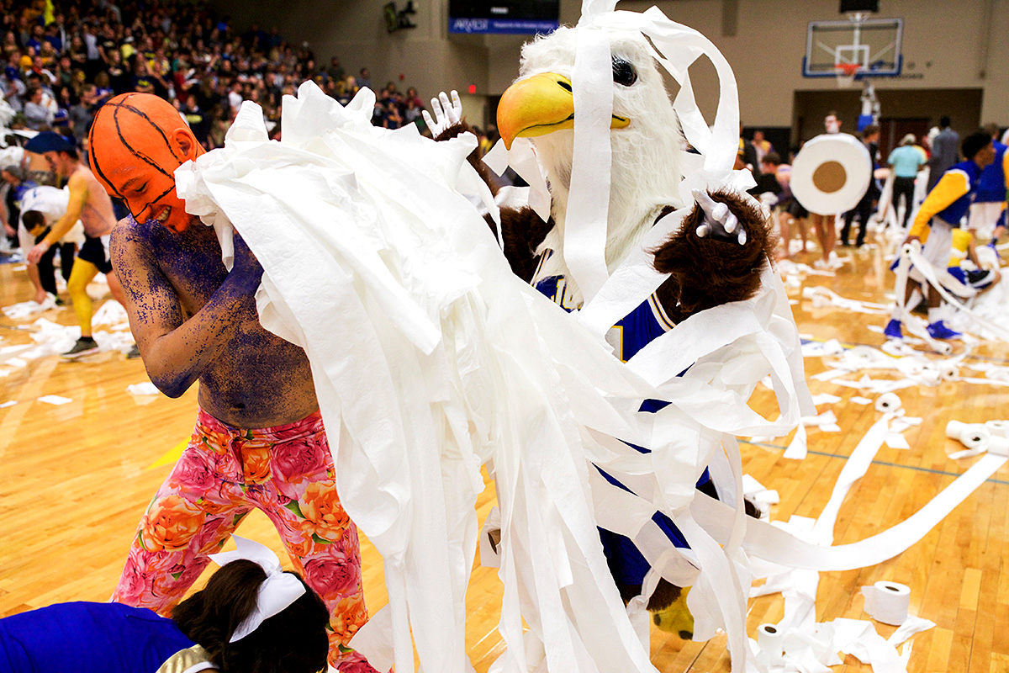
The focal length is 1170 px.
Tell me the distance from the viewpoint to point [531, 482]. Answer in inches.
Approx. 110.3 in
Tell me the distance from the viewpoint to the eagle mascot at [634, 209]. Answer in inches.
Approx. 129.5 in
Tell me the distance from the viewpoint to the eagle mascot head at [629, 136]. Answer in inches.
Approx. 129.5 in
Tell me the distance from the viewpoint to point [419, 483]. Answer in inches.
Approx. 104.3 in
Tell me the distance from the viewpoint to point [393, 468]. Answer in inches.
Approx. 102.3 in
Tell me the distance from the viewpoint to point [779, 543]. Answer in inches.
Approx. 135.3 in
